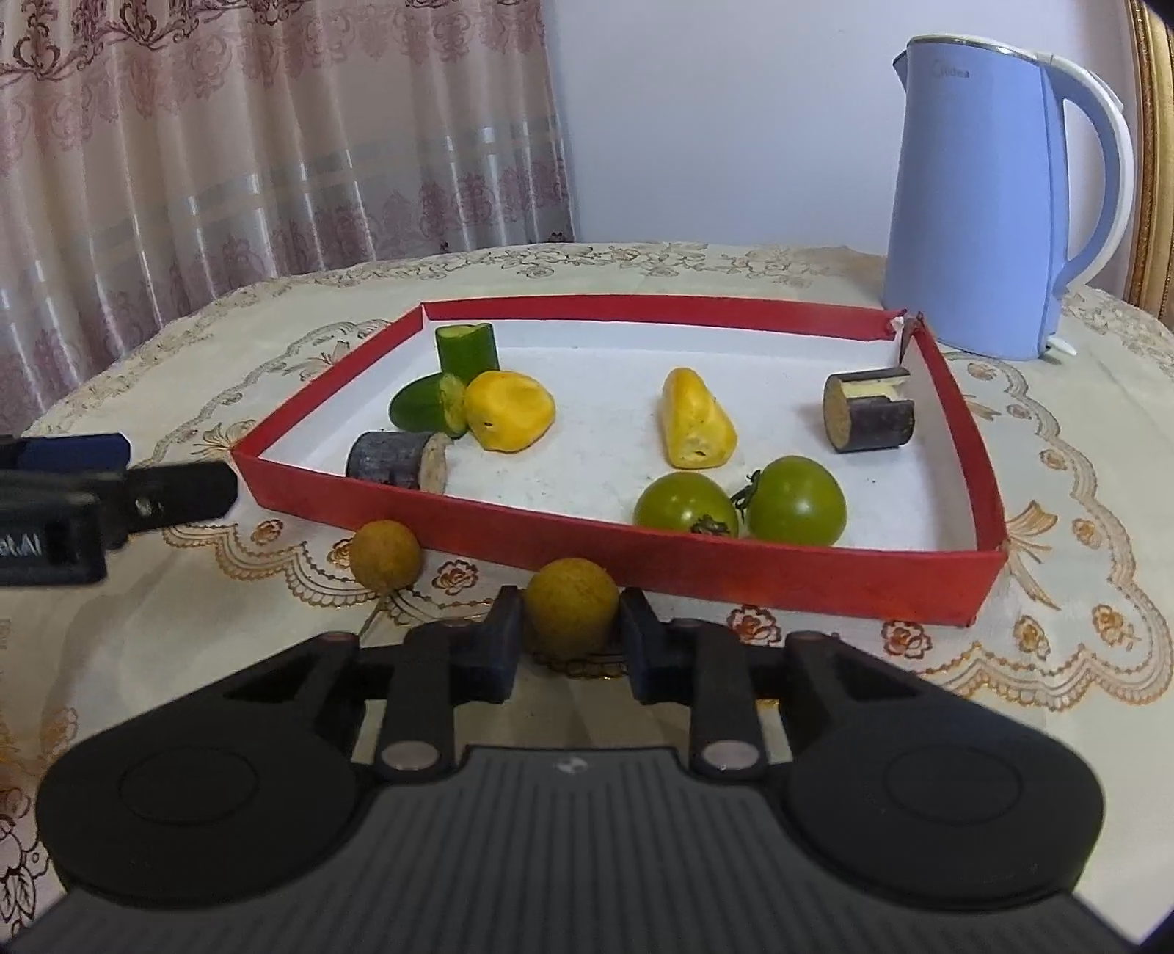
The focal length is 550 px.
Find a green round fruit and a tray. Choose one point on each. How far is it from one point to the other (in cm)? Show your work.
Green round fruit: at (682, 501), depth: about 16.9 cm
Tray: at (585, 359), depth: about 32.8 cm
Difference in the image plane: about 8.1 cm
Depth difference = 32.8 - 16.9 = 15.9 cm
Distance = sqrt(difference in the image plane^2 + depth difference^2) = sqrt(8.1^2 + 15.9^2) = 17.8 cm
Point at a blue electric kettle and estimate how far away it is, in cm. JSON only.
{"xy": [980, 260], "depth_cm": 27.9}
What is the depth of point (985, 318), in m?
0.296
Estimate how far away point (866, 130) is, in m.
0.749
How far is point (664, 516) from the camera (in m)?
0.170
